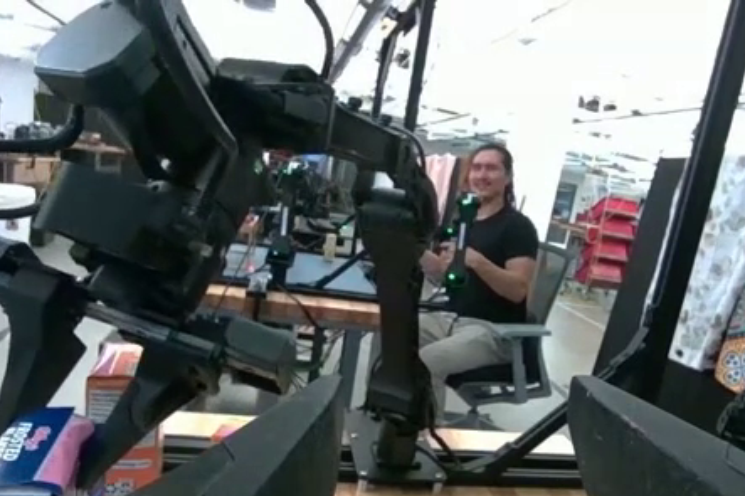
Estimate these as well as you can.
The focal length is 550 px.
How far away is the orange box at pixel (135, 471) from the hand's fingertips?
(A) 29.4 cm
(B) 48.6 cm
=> (A) 29.4 cm
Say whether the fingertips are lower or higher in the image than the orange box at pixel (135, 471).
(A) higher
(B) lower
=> (A) higher
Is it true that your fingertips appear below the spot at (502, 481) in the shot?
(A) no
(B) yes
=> (A) no
